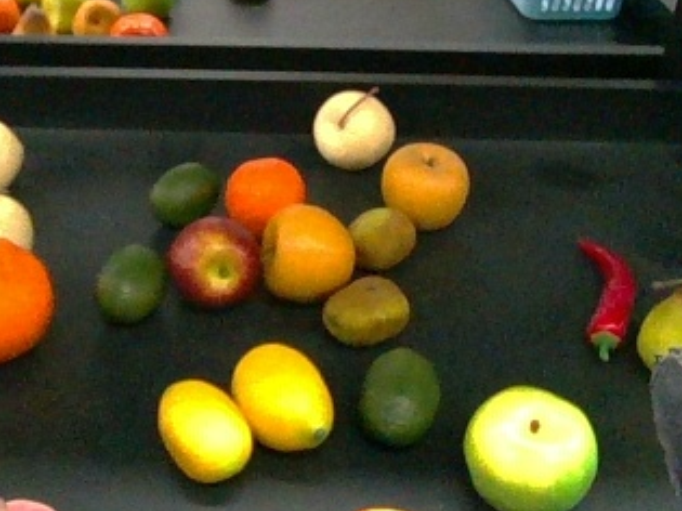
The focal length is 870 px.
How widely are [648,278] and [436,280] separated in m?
0.198

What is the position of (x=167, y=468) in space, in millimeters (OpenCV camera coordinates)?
(-125, 152, 618)

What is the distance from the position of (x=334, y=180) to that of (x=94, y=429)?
429mm

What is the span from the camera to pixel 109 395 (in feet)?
2.199

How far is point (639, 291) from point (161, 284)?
0.435 m

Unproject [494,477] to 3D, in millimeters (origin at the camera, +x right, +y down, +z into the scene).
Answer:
(97, 143, 591)

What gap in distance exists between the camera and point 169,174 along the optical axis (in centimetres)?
86.0

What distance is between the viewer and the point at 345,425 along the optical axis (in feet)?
2.179

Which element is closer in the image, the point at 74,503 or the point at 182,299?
the point at 74,503

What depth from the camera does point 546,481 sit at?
581mm

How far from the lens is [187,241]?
747 mm

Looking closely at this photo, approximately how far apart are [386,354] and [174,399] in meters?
0.166

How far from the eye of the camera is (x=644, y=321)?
2.431 feet

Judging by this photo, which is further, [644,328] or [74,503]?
[644,328]

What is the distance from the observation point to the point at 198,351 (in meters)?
0.716

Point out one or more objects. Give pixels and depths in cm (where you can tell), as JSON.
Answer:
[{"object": "black shelf", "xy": [507, 306]}, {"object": "dark green fruit", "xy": [401, 395], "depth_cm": 63.8}]

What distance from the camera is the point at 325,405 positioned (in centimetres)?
62.8
